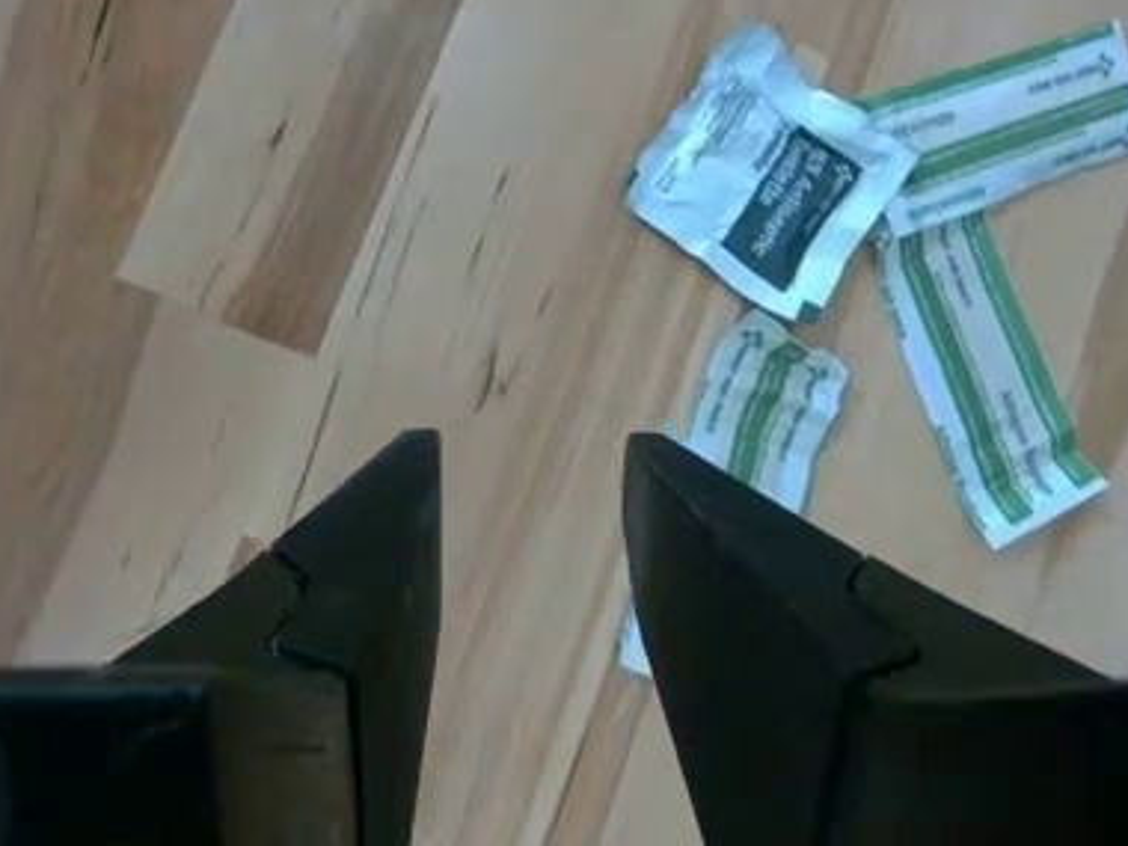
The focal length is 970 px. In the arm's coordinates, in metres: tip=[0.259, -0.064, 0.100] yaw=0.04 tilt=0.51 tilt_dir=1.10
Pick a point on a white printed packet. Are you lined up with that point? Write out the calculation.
White printed packet: pixel (773, 173)
Spot straight below the gripper: (373, 450)
Error right in the image ≈ 0.092 m
Error up in the image ≈ 0.063 m
Image right, in the arm's axes = (cos(yaw), sin(yaw)) = (cos(0.04), sin(0.04)) = (0.999, 0.040)
Image up, in the arm's axes = (-sin(yaw), cos(yaw)) = (-0.040, 0.999)
Move = error right * image right + error up * image up = 0.092 * (0.999, 0.040) + 0.063 * (-0.040, 0.999) = (0.089, 0.067) m
New position = tip + move = (0.259, -0.064) + (0.089, 0.067) = (0.348, 0.003) m
Length of the move = sqrt(0.089^2 + 0.067^2) = 0.111 m
Lined up (within 0.02 m)? 0.111 >= 0.02, so no
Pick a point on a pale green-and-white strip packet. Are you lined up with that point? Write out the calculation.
Pale green-and-white strip packet: pixel (1022, 473)
Spot straight below the gripper: (373, 450)
Error right in the image ≈ 0.163 m
Error up in the image ≈ -0.009 m
Image right, in the arm's axes = (cos(yaw), sin(yaw)) = (cos(0.04), sin(0.04)) = (0.999, 0.040)
Image up, in the arm's axes = (-sin(yaw), cos(yaw)) = (-0.040, 0.999)
Move = error right * image right + error up * image up = 0.163 * (0.999, 0.040) + (-0.009) * (-0.040, 0.999) = (0.163, -0.002) m
New position = tip + move = (0.259, -0.064) + (0.163, -0.002) = (0.422, -0.066) m
Length of the move = sqrt(0.163^2 + (-0.002)^2) = 0.163 m
Lined up (within 0.02 m)? 0.163 >= 0.02, so no
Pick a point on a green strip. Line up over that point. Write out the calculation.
Green strip: pixel (963, 78)
Spot straight below the gripper: (373, 450)
Error right in the image ≈ 0.147 m
Error up in the image ≈ 0.090 m
Image right, in the arm's axes = (cos(yaw), sin(yaw)) = (cos(0.04), sin(0.04)) = (0.999, 0.040)
Image up, in the arm's axes = (-sin(yaw), cos(yaw)) = (-0.040, 0.999)
Move = error right * image right + error up * image up = 0.147 * (0.999, 0.040) + 0.090 * (-0.040, 0.999) = (0.143, 0.096) m
New position = tip + move = (0.259, -0.064) + (0.143, 0.096) = (0.402, 0.032) m
Length of the move = sqrt(0.143^2 + 0.096^2) = 0.172 m
Lined up before moving (within 0.02 m)? 0.172 >= 0.02, so no
